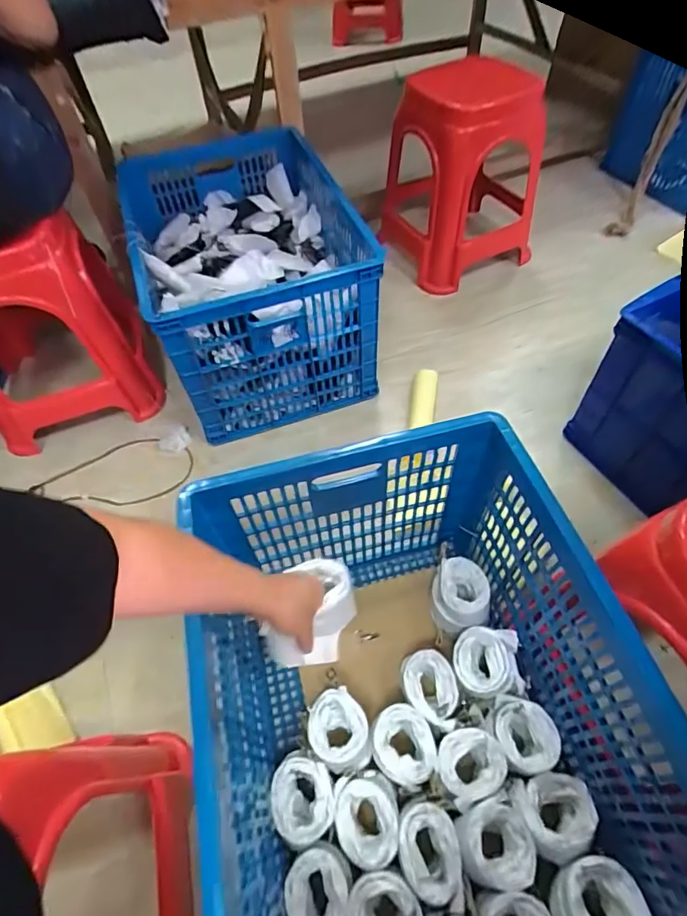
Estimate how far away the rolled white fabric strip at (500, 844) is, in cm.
67.8
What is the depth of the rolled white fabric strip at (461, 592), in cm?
85.2
